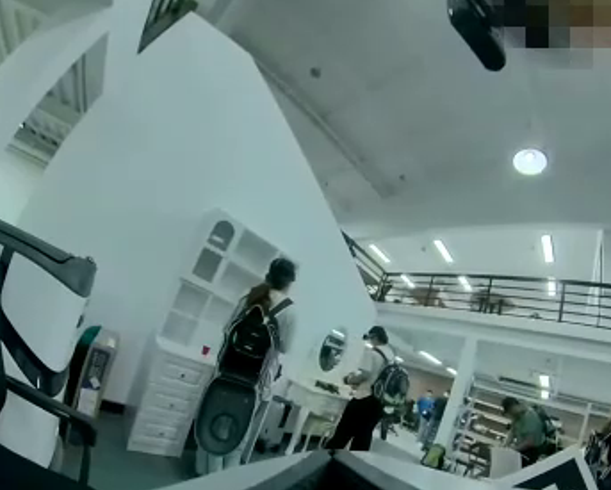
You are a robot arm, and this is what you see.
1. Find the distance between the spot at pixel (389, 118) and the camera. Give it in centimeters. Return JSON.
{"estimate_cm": 549.4}
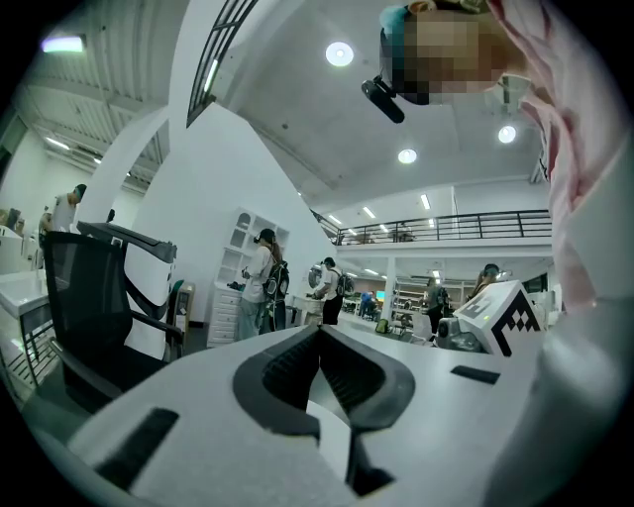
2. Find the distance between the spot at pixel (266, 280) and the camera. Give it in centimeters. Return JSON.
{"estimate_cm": 160.7}
